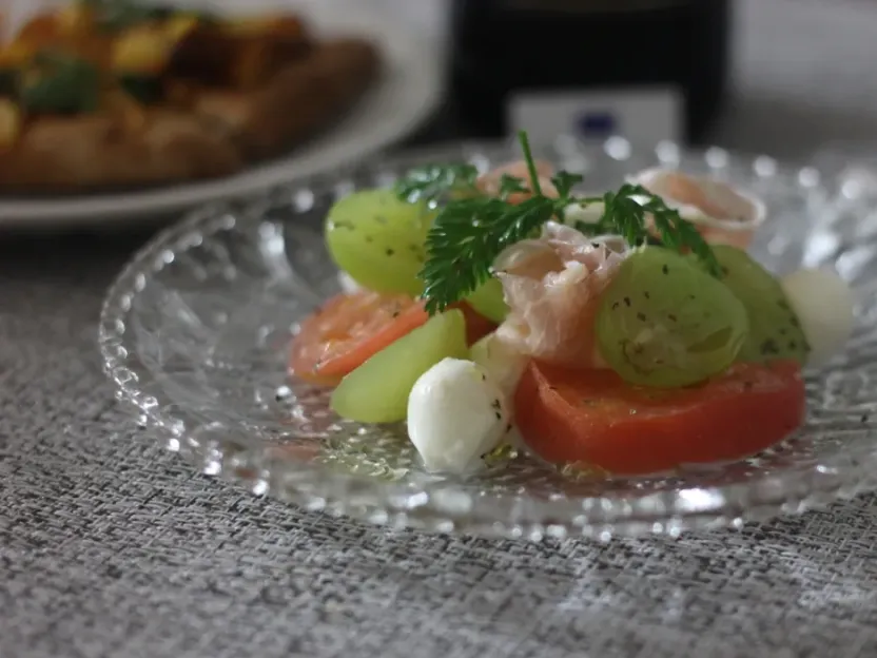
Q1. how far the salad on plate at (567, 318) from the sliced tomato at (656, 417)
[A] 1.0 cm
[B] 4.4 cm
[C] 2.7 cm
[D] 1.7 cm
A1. C

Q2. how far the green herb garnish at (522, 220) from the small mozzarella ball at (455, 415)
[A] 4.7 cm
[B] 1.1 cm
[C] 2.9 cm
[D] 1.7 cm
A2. A

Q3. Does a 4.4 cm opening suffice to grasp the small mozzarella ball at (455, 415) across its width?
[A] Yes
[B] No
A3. A

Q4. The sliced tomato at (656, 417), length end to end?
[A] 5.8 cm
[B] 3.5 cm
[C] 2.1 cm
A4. A

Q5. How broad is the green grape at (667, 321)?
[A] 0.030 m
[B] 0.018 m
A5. A

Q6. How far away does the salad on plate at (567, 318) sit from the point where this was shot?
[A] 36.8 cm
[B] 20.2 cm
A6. A

